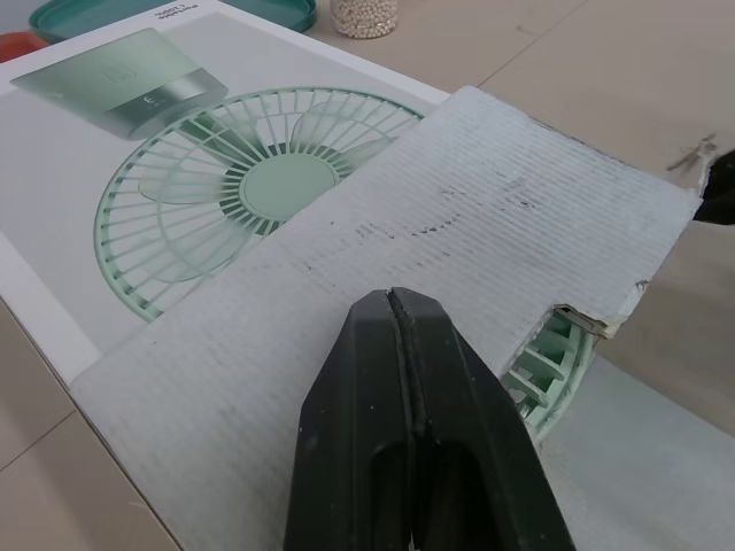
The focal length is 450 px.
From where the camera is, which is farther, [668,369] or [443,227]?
[668,369]

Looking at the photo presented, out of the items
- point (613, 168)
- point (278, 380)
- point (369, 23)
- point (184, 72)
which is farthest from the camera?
point (369, 23)

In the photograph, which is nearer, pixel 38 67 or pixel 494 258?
pixel 494 258

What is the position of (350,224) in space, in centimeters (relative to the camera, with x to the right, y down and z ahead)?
(-0.5, -1.4, 12.2)

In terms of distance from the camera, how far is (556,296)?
4.28 inches

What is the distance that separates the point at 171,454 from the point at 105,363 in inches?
1.13

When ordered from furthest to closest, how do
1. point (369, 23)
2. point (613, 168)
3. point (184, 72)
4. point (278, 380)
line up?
point (369, 23) → point (184, 72) → point (613, 168) → point (278, 380)

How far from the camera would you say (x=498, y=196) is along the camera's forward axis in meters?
0.13

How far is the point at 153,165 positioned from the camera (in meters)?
0.14

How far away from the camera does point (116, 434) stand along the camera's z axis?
0.09m

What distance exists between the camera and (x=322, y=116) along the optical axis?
0.514 feet

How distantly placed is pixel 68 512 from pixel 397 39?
0.35 metres

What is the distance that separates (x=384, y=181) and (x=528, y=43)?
0.27 metres

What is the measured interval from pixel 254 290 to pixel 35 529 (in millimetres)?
129

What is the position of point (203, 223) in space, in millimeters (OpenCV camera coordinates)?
(-46, -14, 126)

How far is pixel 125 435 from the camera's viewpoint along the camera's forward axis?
8.8cm

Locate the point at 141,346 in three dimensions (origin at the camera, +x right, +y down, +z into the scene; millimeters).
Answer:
(-51, 16, 100)

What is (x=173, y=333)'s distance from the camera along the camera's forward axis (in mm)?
102

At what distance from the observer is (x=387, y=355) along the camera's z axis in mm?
75

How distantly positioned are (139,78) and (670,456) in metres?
0.24

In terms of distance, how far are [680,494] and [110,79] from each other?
253 mm

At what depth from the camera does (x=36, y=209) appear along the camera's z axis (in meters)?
0.13
